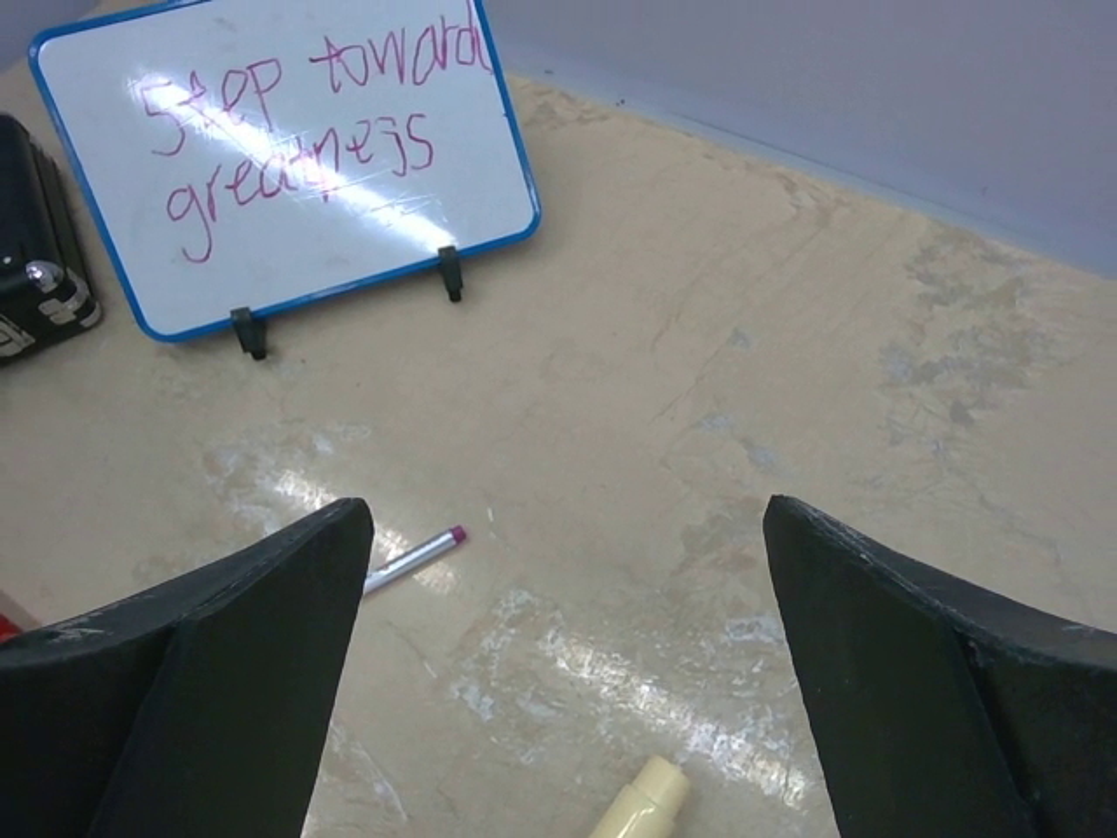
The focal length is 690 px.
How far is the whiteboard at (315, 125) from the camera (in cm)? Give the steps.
True size ≈ 29.6 cm
Endpoints: (86, 194), (499, 71)
Size in pixels = √((499 − 86)² + (194 − 71)²) = 431 px
Distance from the camera = focal length × true size / size in pixels = 690 × 29.6 / 431 = 47.4 cm
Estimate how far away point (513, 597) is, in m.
0.413
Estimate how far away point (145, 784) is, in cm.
7.2
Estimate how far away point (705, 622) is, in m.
0.401
